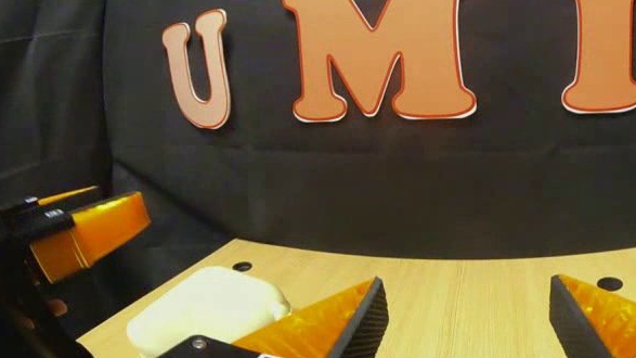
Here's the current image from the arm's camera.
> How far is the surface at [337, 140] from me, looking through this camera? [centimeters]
roughly 70.3 cm
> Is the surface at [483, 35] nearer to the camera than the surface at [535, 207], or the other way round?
the surface at [483, 35]
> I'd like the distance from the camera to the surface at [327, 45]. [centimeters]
roughly 61.2 cm
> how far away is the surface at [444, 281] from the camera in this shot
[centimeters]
roughly 65.8 cm
